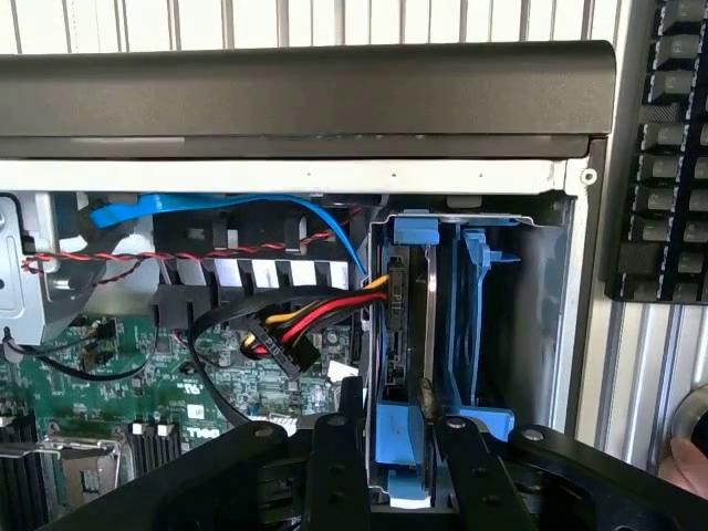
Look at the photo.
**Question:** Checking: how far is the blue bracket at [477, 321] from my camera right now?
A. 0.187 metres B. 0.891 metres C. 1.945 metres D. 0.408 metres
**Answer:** A. 0.187 metres

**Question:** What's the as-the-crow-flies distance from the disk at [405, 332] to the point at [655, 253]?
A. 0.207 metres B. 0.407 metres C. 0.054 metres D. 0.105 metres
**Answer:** A. 0.207 metres

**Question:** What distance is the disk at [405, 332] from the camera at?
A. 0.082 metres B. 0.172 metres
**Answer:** B. 0.172 metres

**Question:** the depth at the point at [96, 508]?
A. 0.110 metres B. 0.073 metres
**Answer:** B. 0.073 metres

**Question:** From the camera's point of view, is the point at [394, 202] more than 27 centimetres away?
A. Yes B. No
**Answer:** B. No

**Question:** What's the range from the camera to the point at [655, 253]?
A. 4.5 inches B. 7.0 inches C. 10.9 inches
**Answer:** C. 10.9 inches

